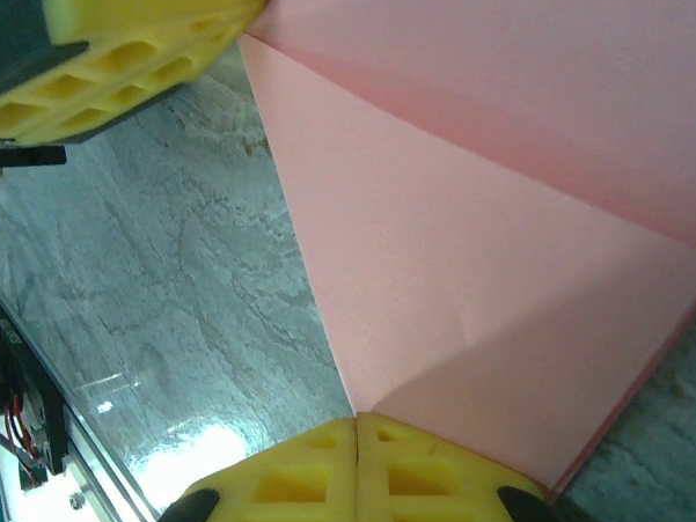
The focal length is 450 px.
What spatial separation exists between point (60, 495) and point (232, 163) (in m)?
0.370

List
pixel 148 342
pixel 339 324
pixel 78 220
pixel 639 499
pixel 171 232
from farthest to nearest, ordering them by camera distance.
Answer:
pixel 78 220, pixel 148 342, pixel 171 232, pixel 339 324, pixel 639 499

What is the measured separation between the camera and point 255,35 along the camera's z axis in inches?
3.65

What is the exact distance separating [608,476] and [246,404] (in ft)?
0.306

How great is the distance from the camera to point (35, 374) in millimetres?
307

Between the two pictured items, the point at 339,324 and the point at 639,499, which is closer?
the point at 639,499

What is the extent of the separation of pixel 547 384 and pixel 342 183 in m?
0.048

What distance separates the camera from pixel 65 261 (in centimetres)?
22.5

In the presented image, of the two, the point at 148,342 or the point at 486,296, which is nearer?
the point at 486,296

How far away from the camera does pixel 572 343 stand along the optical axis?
0.061 meters

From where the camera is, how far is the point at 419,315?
0.255 feet

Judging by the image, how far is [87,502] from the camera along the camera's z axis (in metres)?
0.287

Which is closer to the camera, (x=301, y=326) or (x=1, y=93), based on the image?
(x=1, y=93)

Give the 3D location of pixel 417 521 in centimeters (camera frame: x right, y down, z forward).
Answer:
(0.9, 3.4, 5.8)

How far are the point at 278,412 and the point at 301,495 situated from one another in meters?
0.046

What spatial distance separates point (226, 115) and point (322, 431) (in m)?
0.075

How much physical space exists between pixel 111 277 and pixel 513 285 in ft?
0.552

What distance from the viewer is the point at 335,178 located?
0.085 metres

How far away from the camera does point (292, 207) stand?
0.315 feet

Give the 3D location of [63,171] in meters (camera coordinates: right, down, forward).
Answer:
(-0.127, -0.040, 0.201)

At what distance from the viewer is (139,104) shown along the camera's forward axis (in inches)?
4.34

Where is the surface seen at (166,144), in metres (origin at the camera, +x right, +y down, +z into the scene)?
(-0.053, -0.034, 0.131)

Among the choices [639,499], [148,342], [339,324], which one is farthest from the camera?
[148,342]
